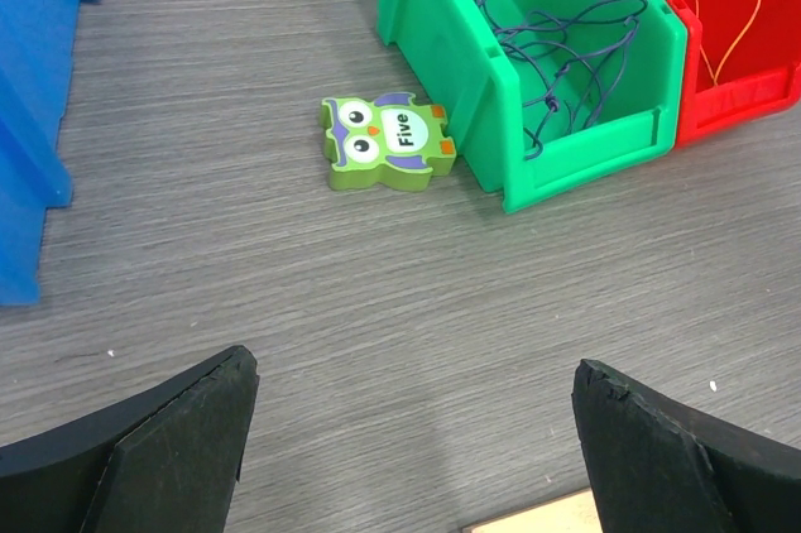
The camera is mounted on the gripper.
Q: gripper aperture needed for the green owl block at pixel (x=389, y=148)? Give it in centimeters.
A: 6.8 cm.
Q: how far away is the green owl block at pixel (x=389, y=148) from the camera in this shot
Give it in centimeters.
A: 29.1 cm.
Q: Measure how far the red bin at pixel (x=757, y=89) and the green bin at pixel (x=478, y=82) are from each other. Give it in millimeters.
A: 200 mm.
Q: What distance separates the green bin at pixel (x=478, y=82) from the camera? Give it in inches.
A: 10.5 in.
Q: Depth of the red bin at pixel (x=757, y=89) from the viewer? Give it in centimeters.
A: 34.1 cm.
